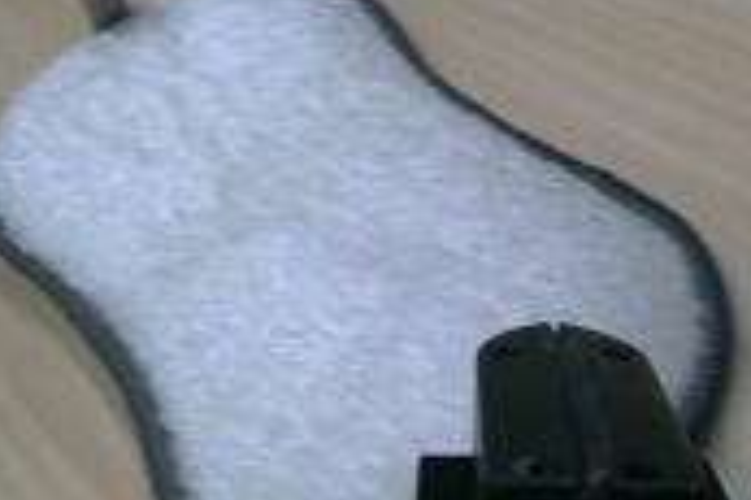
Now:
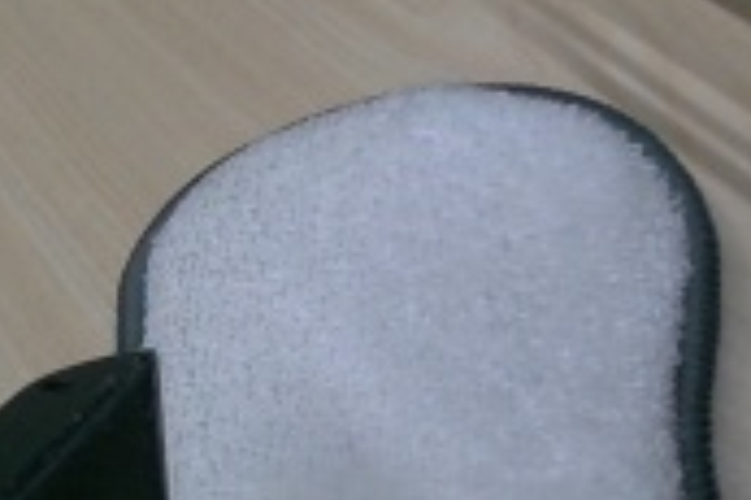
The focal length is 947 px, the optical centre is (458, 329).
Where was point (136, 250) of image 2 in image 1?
hidden
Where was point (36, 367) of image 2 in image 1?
hidden
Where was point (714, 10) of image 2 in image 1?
out of view
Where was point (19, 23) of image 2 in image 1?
out of view
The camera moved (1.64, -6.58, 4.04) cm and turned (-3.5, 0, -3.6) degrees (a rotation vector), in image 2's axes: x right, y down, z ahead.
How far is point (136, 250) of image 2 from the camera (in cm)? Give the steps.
Match in image 1: hidden, so can't triangulate
Estimated depth: about 17.6 cm
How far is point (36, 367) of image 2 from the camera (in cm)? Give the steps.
Match in image 1: hidden, so can't triangulate
Estimated depth: about 17.0 cm
